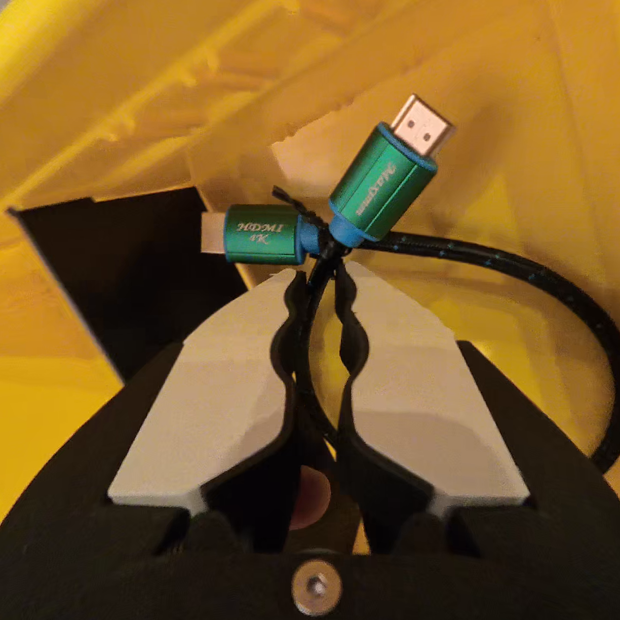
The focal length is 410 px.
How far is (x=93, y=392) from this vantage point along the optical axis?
0.24 m

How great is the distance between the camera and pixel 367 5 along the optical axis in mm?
75

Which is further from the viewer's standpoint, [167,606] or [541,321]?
[541,321]

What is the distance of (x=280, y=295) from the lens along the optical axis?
0.360 ft

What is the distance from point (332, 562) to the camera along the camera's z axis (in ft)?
0.17

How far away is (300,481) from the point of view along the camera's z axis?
152 mm

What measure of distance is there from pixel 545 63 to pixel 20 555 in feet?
0.51

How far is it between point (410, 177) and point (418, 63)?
4.5cm

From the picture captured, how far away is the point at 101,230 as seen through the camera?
12.8 centimetres

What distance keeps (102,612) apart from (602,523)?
0.07 metres

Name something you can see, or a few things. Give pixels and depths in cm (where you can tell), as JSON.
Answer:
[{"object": "black braided HDMI cable", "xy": [570, 292]}, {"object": "yellow bin", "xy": [517, 29], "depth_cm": 10.9}]

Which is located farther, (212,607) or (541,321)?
(541,321)

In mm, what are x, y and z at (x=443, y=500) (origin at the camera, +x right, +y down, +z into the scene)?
(20, 29, 62)

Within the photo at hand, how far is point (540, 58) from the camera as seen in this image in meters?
0.11

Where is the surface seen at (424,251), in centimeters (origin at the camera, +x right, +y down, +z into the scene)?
(3.5, -1.8, 12.3)

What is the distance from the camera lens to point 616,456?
0.453 ft

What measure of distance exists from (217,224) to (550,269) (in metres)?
0.11
